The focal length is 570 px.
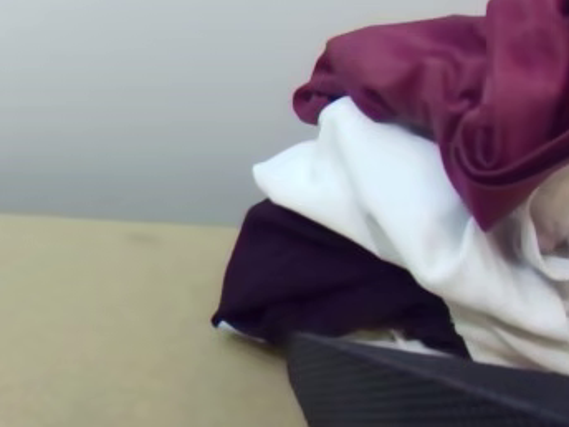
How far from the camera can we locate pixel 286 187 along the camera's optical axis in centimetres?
33.3

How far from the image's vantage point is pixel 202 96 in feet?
2.111

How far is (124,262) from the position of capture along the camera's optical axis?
467 mm

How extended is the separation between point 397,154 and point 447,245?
0.191ft

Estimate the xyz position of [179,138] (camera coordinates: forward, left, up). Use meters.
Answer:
(0.655, 0.122, 0.088)

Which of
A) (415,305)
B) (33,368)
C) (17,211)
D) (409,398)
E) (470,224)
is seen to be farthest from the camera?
(17,211)

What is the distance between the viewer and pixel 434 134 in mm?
264

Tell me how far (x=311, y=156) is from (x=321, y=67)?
0.065 metres

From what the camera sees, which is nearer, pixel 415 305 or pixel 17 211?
pixel 415 305

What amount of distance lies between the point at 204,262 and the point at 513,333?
0.318m

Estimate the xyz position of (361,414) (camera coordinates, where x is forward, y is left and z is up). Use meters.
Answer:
(0.089, -0.014, -0.032)

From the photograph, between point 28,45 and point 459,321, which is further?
point 28,45

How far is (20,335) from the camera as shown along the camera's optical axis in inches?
13.26

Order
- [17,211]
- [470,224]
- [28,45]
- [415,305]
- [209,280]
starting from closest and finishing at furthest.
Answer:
[470,224], [415,305], [209,280], [28,45], [17,211]

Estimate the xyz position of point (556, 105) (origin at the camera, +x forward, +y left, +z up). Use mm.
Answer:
(189, -102, 37)

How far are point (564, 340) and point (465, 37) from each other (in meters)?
0.167

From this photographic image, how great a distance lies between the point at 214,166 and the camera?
671mm

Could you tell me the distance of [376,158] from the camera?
0.271 metres

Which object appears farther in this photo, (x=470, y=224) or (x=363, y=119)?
(x=363, y=119)

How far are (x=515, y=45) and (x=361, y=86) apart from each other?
0.093 metres

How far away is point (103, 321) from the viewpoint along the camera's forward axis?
0.370 metres

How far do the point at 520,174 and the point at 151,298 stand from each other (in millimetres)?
298

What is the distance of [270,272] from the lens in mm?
340
